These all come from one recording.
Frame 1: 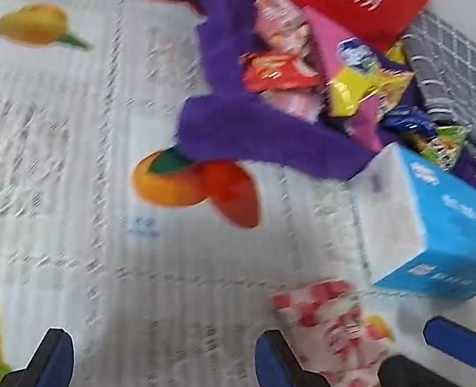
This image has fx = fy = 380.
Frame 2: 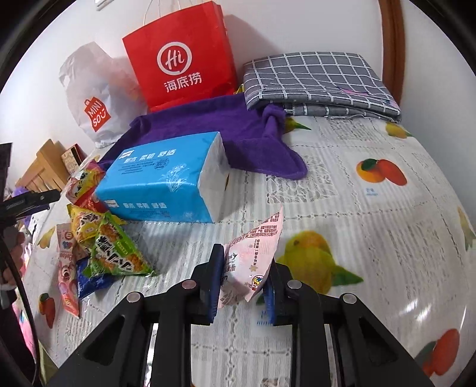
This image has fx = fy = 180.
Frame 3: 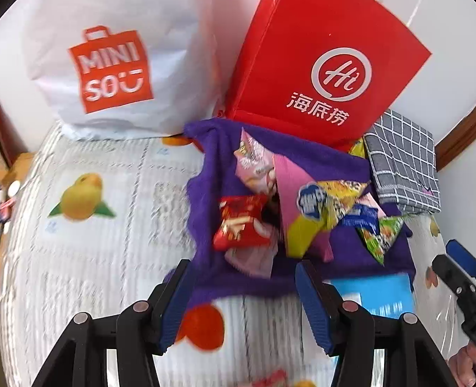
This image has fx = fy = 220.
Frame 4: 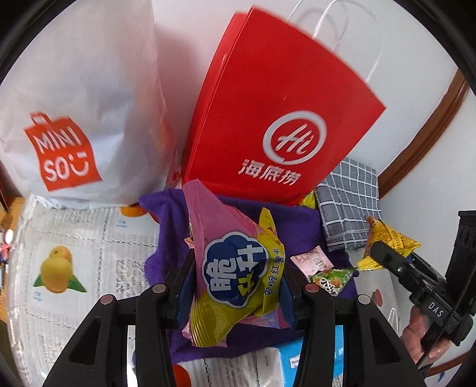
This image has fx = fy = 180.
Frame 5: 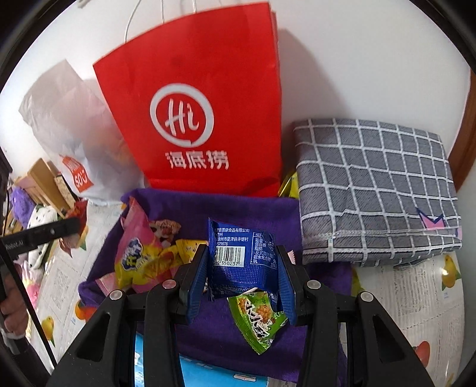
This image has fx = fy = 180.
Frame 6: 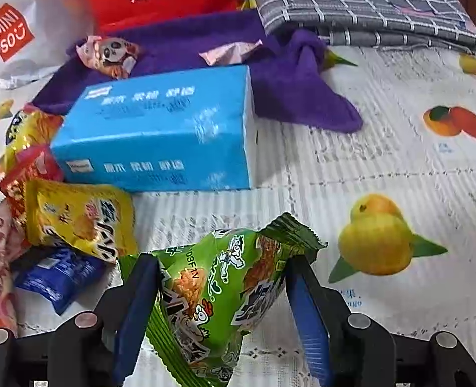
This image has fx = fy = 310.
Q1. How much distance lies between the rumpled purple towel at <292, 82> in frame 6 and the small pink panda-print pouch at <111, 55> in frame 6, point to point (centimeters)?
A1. approximately 25.0 cm

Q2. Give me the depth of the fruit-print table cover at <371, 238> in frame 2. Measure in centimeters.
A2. approximately 13.8 cm

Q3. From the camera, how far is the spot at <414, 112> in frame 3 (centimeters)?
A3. approximately 38.7 cm

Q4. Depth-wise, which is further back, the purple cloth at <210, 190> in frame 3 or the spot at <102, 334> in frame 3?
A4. the purple cloth at <210, 190> in frame 3

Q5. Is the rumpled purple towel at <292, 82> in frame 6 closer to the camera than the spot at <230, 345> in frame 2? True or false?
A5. false

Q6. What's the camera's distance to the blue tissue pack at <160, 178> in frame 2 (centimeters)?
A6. approximately 15.4 cm

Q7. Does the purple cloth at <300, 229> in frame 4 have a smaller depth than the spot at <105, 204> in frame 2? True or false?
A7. false

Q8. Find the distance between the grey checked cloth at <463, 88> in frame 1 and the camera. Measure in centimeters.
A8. approximately 52.0 cm

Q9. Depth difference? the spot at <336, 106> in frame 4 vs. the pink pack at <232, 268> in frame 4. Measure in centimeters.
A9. approximately 8.0 cm

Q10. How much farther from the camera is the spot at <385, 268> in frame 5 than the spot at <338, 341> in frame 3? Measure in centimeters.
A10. 12.7 cm

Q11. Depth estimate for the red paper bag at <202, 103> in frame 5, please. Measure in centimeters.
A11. approximately 17.1 cm

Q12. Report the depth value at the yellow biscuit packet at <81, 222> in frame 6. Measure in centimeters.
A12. approximately 18.2 cm

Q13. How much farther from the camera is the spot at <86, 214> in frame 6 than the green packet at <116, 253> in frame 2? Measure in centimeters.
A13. 5.0 cm

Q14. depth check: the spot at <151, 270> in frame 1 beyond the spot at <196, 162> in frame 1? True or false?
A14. false

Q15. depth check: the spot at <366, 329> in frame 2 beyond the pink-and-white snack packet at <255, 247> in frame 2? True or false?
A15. false

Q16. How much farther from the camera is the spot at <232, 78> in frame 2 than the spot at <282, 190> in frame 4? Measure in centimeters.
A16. 5.1 cm

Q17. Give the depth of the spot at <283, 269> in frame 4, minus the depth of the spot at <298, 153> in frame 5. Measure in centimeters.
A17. -15.8 cm

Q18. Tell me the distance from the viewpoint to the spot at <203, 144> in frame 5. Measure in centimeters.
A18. approximately 21.4 cm

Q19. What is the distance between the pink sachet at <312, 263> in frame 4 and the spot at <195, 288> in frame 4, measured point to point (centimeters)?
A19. approximately 24.3 cm

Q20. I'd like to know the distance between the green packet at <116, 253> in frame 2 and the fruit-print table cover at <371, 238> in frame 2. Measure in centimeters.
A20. approximately 23.7 cm

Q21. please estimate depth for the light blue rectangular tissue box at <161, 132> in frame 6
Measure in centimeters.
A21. approximately 19.4 cm

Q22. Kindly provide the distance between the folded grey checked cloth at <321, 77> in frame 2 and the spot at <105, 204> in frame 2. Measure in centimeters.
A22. approximately 47.3 cm

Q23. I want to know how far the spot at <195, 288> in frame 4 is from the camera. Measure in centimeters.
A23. approximately 9.4 cm

